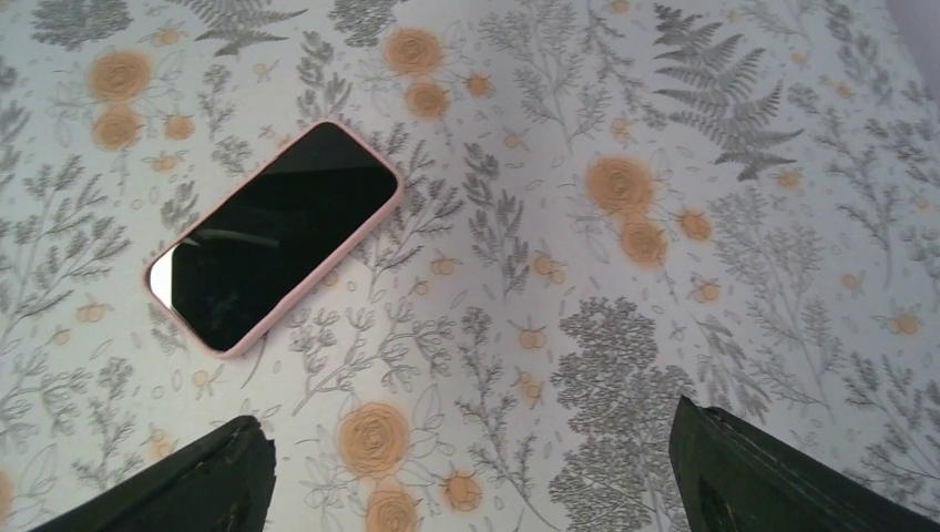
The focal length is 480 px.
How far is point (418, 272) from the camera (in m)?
0.290
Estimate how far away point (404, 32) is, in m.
0.340
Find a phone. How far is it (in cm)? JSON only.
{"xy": [236, 270], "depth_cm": 27.1}
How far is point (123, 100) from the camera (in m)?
0.309
